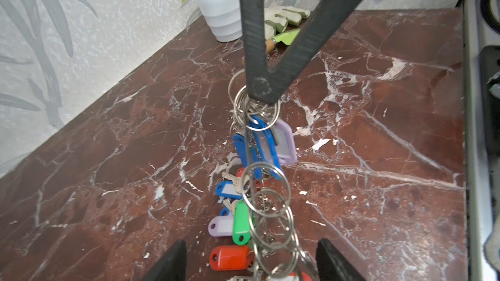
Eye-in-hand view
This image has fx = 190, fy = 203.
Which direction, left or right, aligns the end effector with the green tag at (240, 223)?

left

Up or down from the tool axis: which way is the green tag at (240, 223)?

down

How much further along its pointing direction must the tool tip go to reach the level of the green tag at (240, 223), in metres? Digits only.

0.088

